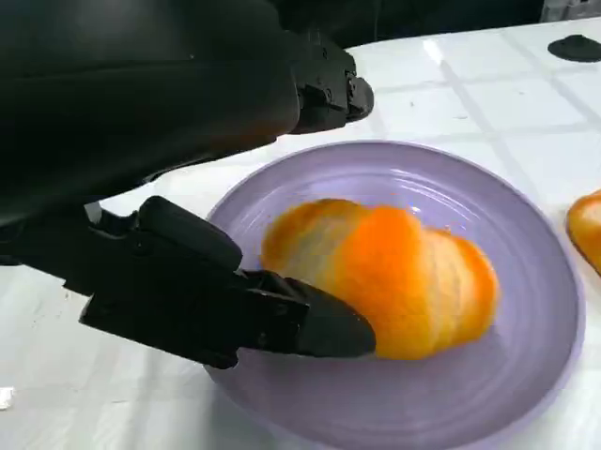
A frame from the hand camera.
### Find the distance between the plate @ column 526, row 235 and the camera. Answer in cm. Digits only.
20.2

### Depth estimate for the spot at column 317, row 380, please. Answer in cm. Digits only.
17.2

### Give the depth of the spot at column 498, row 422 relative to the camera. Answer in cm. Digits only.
14.5

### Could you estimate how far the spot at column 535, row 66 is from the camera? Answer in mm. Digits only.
363

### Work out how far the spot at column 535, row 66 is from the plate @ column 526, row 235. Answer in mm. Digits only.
255

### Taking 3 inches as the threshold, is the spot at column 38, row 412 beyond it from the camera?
Yes.

